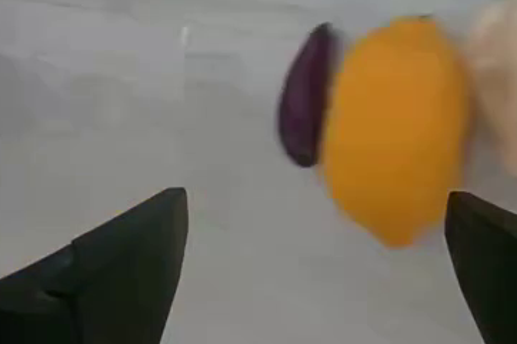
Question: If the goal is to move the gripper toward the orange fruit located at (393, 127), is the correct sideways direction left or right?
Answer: Right.

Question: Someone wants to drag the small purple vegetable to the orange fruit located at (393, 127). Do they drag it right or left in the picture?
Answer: Right.

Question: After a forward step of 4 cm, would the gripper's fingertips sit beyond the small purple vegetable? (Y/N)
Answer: N.

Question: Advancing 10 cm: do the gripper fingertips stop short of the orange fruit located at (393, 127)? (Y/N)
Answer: N.

